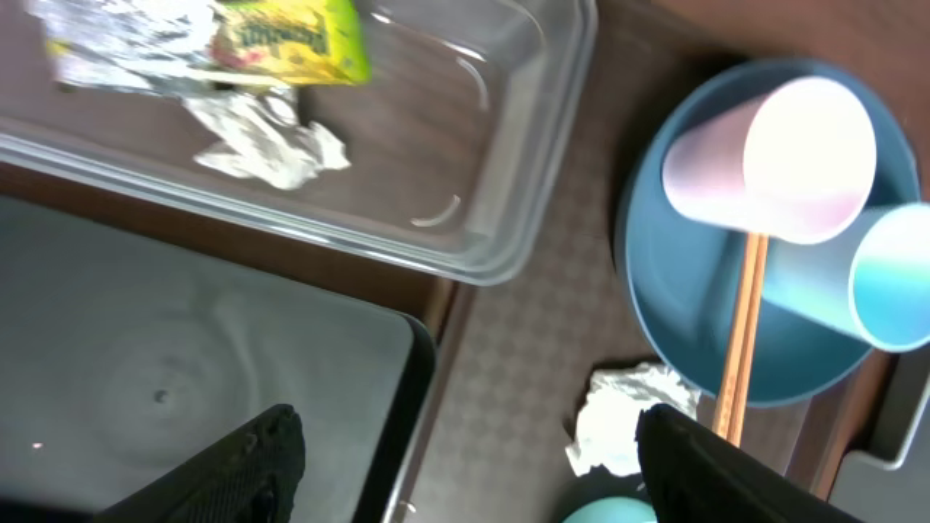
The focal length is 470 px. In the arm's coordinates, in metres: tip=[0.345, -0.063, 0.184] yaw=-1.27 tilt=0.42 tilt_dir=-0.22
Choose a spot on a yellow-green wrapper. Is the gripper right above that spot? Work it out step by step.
Yellow-green wrapper: pixel (284, 35)
Going straight down, the gripper lands at: (396, 289)
Offset right in the image ≈ -0.054 m
Offset up in the image ≈ 0.127 m
Image right, in the arm's axes = (cos(yaw), sin(yaw)) = (cos(-1.27), sin(-1.27)) = (0.296, -0.955)
Image up, in the arm's axes = (-sin(yaw), cos(yaw)) = (0.955, 0.296)
Move = offset right × image right + offset up × image up = -0.054 × (0.296, -0.955) + 0.127 × (0.955, 0.296) = (0.105, 0.089) m
New position = tip + move = (0.345, -0.063) + (0.105, 0.089) = (0.450, 0.026) m
Length of the move = √(0.105² + 0.089²) = 0.138 m
Lined up (within 0.02 m)? 0.138 ≥ 0.02, so no
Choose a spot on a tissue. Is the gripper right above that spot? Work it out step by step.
Tissue: pixel (269, 143)
Going straight down, the gripper lands at: (396, 289)
Offset right in the image ≈ -0.063 m
Offset up in the image ≈ 0.078 m
Image right, in the arm's axes = (cos(yaw), sin(yaw)) = (cos(-1.27), sin(-1.27)) = (0.296, -0.955)
Image up, in the arm's axes = (-sin(yaw), cos(yaw)) = (0.955, 0.296)
Move = offset right × image right + offset up × image up = -0.063 × (0.296, -0.955) + 0.078 × (0.955, 0.296) = (0.056, 0.083) m
New position = tip + move = (0.345, -0.063) + (0.056, 0.083) = (0.401, 0.020) m
Length of the move = √(0.056² + 0.083²) = 0.100 m
Lined up (within 0.02 m)? 0.100 ≥ 0.02, so no
